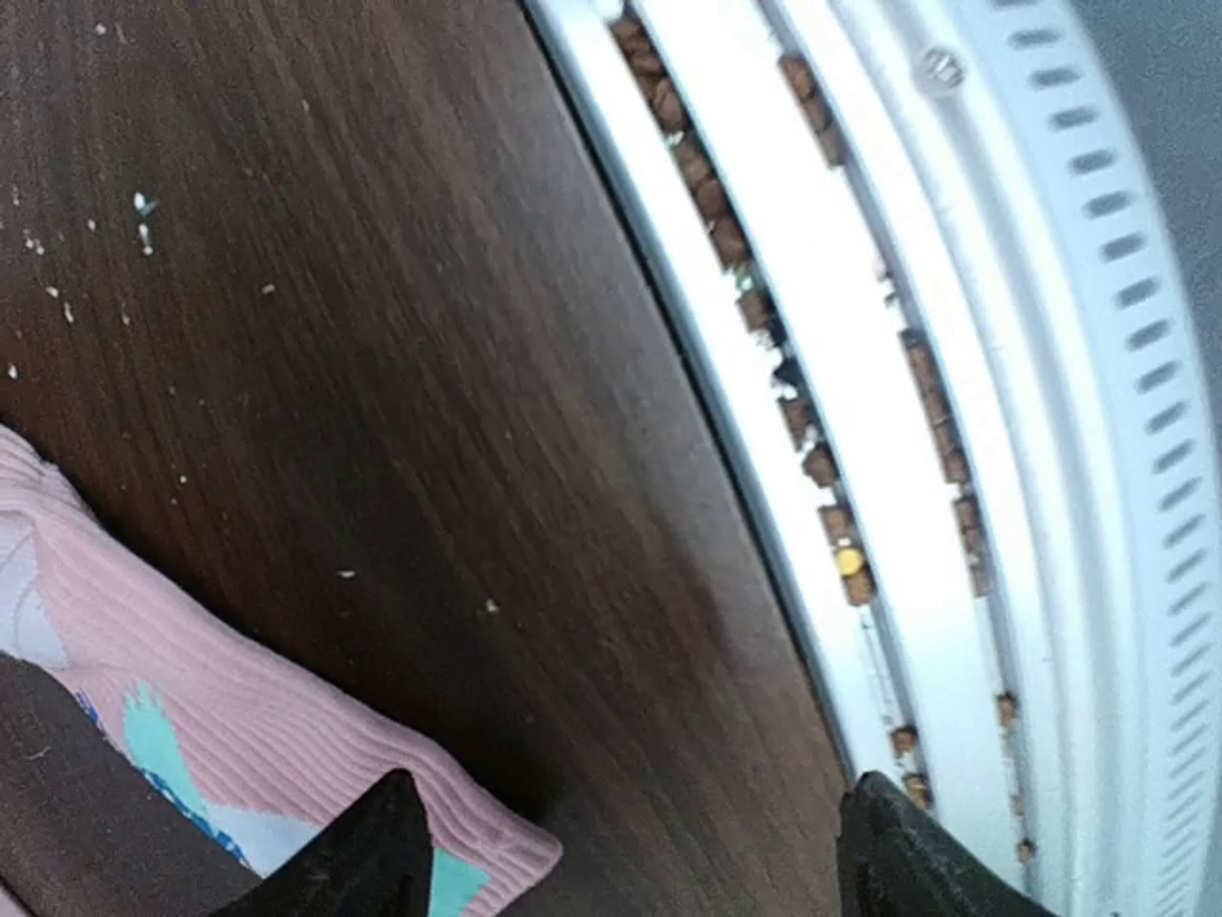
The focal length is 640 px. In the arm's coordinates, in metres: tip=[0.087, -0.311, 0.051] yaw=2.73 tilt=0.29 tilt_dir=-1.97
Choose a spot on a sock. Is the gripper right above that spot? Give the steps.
Sock: pixel (260, 753)
Where the gripper would land: (635, 689)
Gap right in the picture ≈ -0.092 m
Gap up in the picture ≈ -0.020 m
Picture right, in the arm's axes = (cos(yaw), sin(yaw)) = (cos(2.73), sin(2.73)) = (-0.916, 0.400)
Picture up, in the arm's axes = (-sin(yaw), cos(yaw)) = (-0.400, -0.916)
Move = gap right · picture right + gap up · picture up = -0.092 · (-0.916, 0.400) + (-0.020) · (-0.400, -0.916) = (0.092, -0.018) m
New position = tip + move = (0.087, -0.311) + (0.092, -0.018) = (0.179, -0.329) m
Distance to move = √(0.092² + (-0.018)²) = 0.094 m
Lined up (within 0.02 m)? 0.094 ≥ 0.02, so no
